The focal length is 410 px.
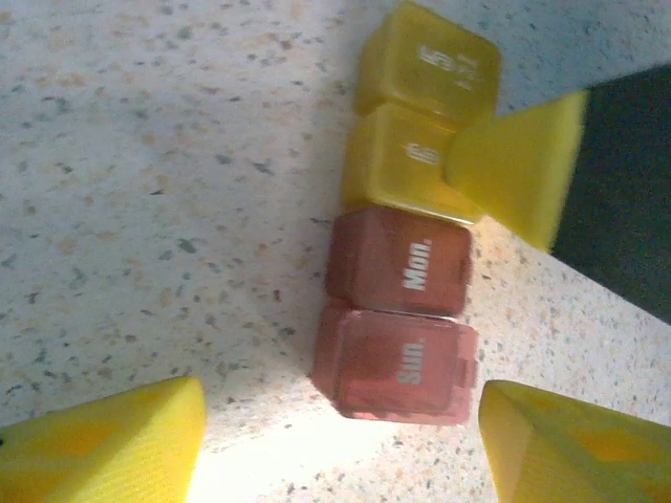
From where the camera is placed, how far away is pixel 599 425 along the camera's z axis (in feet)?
0.226

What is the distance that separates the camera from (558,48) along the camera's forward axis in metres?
0.174

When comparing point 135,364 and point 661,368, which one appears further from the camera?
point 661,368

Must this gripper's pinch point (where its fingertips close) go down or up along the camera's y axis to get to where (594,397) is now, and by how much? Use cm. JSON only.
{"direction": "down", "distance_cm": 3.3}

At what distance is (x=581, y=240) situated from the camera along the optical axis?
8.7 centimetres

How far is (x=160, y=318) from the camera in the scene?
0.109 meters

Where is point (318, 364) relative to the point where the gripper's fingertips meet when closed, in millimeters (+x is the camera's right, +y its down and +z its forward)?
(-6, -1, 28)

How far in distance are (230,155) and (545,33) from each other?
14.6 centimetres

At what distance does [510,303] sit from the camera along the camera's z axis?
16.2 centimetres

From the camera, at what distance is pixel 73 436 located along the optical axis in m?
0.070

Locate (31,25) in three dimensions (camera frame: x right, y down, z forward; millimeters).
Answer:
(-72, -54, 97)

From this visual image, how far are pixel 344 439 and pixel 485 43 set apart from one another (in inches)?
5.21

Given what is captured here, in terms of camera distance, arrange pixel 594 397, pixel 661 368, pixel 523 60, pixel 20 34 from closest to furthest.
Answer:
pixel 20 34 < pixel 523 60 < pixel 594 397 < pixel 661 368

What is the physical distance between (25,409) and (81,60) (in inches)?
3.39

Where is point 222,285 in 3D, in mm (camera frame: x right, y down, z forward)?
(-32, 10, 116)

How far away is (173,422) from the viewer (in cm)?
7.9

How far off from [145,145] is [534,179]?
0.097 meters

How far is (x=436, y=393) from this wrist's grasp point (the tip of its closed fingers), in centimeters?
3.5

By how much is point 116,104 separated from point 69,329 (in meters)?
0.058

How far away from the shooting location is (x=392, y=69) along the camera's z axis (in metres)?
0.112

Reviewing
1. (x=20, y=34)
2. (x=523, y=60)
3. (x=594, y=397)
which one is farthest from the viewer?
(x=594, y=397)

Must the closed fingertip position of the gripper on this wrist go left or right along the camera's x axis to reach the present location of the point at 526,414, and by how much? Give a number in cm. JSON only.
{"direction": "right", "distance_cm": 3.3}

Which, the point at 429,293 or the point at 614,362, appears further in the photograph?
the point at 614,362

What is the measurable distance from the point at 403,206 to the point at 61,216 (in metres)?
0.087

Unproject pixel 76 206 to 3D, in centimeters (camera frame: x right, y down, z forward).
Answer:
(-6.4, -1.1, 10.1)

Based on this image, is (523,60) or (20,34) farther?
(523,60)

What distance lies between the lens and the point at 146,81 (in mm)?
107
